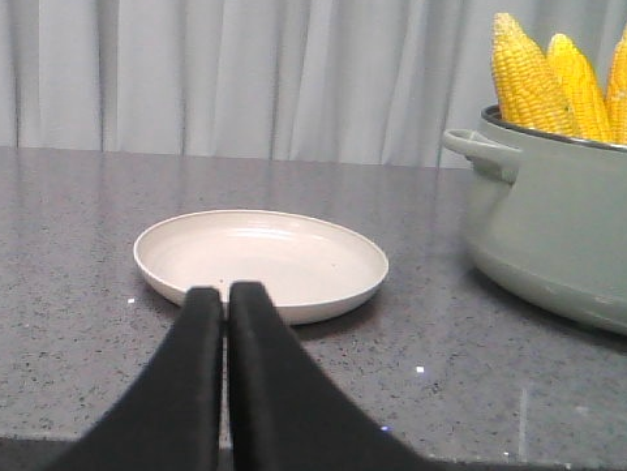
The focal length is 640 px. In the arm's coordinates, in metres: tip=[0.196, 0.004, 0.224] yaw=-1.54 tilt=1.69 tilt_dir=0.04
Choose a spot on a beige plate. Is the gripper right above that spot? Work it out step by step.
Beige plate: at (261, 258)
Where the gripper would land: below the picture
Gap right in the picture ≈ 0.046 m
Gap up in the picture ≈ 0.394 m
Picture right, in the arm's axes = (cos(yaw), sin(yaw)) = (cos(-1.54), sin(-1.54)) = (0.031, -1.000)
Picture up, in the arm's axes = (-sin(yaw), cos(yaw)) = (1.000, 0.031)
Move = gap right · picture right + gap up · picture up = 0.046 · (0.031, -1.000) + 0.394 · (1.000, 0.031) = (0.395, -0.034) m
New position = tip + move = (0.196, 0.004) + (0.395, -0.034) = (0.591, -0.030) m
Distance to move = √(0.395² + (-0.034)²) = 0.396 m
Lined up (within 0.02 m)? 0.396 ≥ 0.02, so no
